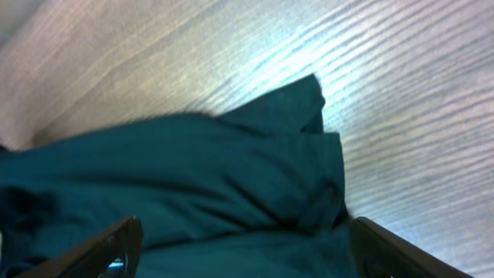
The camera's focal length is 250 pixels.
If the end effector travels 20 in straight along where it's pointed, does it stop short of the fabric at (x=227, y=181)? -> no
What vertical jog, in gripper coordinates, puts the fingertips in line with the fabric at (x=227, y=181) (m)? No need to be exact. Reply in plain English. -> The up/down move of the end effector in its own frame that lines it up with the fabric at (x=227, y=181) is 0.10 m down.
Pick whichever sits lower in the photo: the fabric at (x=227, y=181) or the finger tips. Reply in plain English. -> The finger tips are lower in the photo.
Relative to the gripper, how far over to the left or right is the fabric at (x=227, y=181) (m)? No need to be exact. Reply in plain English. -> The arm's lateral step to align the jaws with the fabric at (x=227, y=181) is 0.02 m left.
